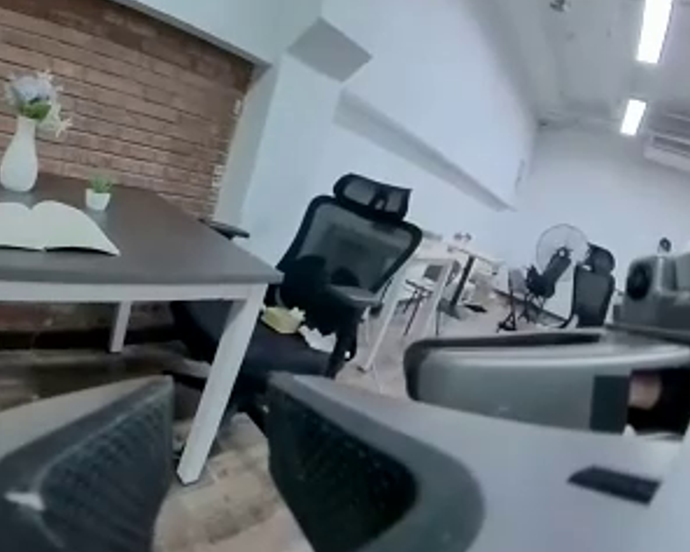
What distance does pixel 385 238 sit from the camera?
1480mm

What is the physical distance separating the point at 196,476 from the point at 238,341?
53.4 centimetres

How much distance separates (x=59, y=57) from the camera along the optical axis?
2.494ft

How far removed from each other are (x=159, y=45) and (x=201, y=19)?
0.199 m

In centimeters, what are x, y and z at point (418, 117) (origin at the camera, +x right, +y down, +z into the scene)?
(58.7, -113.2, 251.2)

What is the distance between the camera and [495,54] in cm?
343.9

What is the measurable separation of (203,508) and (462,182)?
384.3cm

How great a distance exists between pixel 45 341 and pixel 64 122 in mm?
973

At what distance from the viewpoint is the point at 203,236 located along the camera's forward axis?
3.021ft

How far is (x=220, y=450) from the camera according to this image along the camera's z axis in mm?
1191

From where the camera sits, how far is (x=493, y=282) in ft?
19.281

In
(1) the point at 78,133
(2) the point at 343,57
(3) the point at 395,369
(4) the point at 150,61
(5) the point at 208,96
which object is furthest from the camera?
(3) the point at 395,369

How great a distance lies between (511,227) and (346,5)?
18.649 ft

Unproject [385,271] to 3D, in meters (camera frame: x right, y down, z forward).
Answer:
(0.159, -0.017, 1.427)

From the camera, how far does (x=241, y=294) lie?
80.1cm

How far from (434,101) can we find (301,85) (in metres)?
1.585

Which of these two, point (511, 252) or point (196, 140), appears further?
point (511, 252)

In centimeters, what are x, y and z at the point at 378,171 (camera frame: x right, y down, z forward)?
(27.0, -75.8, 259.0)

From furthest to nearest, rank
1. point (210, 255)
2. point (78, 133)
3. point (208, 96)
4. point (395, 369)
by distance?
point (395, 369)
point (208, 96)
point (78, 133)
point (210, 255)

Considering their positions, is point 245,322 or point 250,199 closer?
point 245,322

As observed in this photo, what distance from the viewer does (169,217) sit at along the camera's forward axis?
96.1 cm

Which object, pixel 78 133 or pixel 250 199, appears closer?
pixel 78 133

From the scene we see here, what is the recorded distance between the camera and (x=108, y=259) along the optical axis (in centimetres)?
53.9
